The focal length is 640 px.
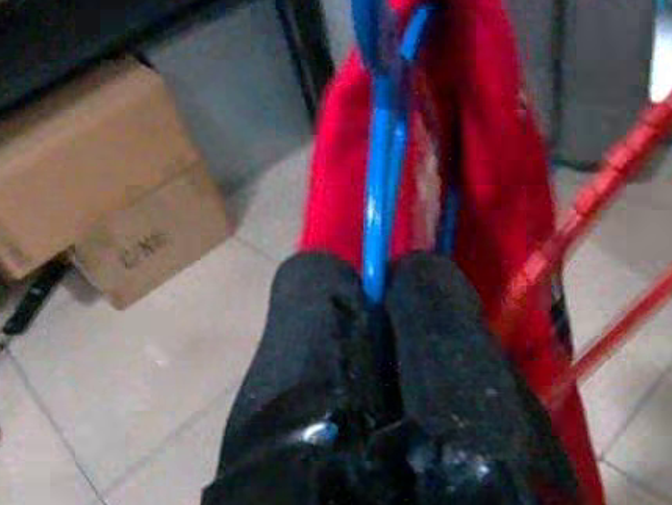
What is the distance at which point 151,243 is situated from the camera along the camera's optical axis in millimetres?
1343

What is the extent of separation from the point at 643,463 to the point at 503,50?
0.879 metres

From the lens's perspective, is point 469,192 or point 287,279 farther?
point 469,192

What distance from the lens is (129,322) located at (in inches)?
51.78

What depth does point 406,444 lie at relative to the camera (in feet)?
0.213

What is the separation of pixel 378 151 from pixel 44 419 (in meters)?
1.245

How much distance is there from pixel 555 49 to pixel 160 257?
35.12 inches

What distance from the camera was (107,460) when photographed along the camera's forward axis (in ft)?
3.480

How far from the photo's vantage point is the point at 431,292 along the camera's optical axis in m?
0.081

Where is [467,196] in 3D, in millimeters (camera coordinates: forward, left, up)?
(160, -33, 14)

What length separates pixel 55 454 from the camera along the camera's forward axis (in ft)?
3.598

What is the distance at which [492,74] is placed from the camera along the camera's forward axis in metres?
0.143

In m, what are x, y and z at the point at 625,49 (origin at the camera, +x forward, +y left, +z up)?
(1.029, -0.477, 0.335)

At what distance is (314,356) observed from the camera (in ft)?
0.227

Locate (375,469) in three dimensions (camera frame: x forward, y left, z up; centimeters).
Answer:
(6.4, -0.4, -2.2)

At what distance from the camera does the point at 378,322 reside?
8.2 centimetres

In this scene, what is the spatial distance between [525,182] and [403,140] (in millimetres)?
73
